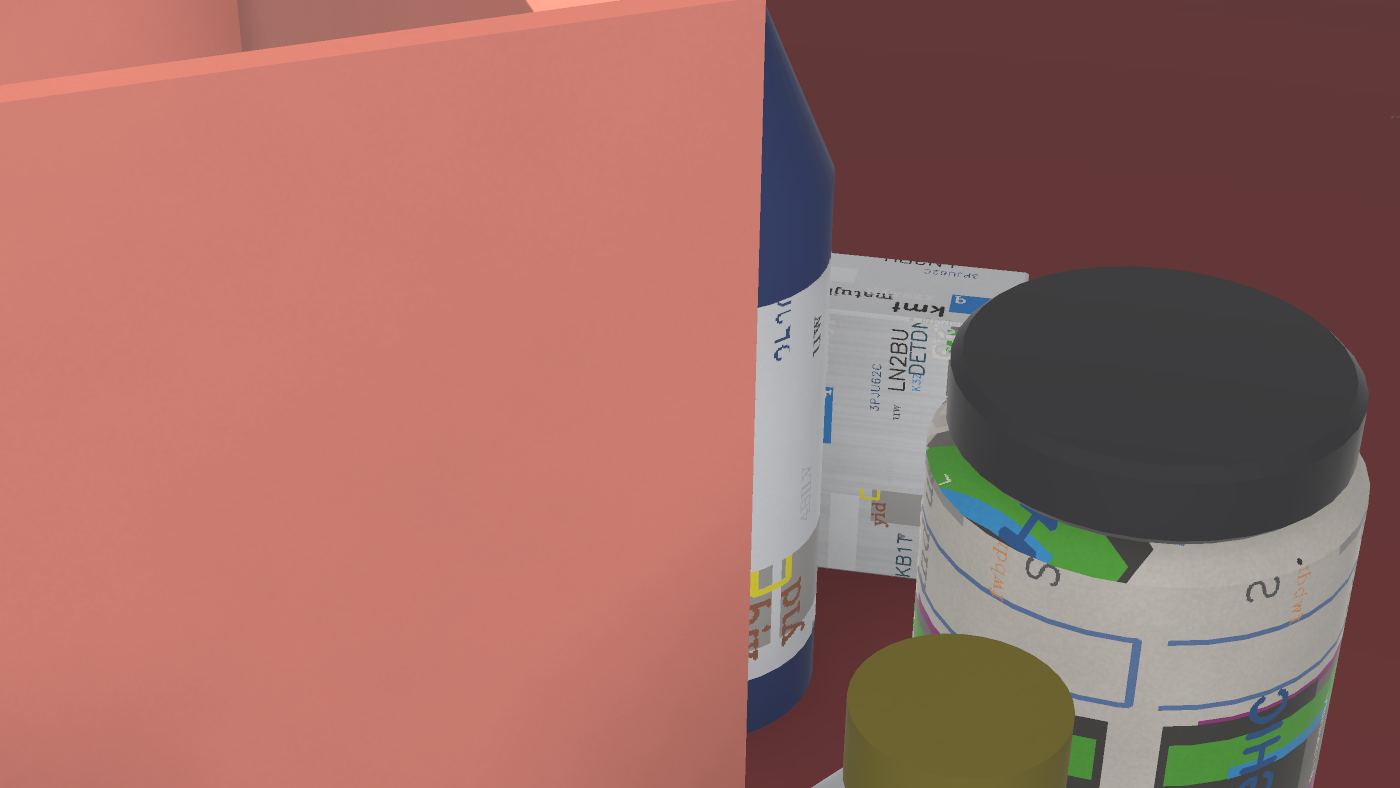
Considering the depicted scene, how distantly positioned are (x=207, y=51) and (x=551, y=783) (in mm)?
377

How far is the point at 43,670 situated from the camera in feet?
1.011

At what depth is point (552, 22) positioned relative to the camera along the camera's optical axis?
289mm

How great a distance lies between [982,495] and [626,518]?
79mm

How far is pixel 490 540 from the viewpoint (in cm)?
32.5

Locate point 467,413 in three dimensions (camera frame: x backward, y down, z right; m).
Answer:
(-0.313, 0.003, -0.032)

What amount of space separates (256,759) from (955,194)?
45.0 cm

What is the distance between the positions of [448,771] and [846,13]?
0.567 m

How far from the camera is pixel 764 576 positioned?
19.31 inches

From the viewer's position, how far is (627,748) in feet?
1.162

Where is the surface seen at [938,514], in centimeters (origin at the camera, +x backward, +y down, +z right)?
(-39.5, 2.1, 4.1)

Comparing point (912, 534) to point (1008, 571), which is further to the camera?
point (912, 534)

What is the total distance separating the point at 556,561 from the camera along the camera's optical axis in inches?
13.03

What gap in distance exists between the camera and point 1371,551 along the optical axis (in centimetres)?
57.3

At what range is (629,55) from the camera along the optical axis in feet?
0.966

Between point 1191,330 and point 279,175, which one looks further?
point 1191,330

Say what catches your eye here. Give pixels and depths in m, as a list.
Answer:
- jar [1153,516]: 0.366 m
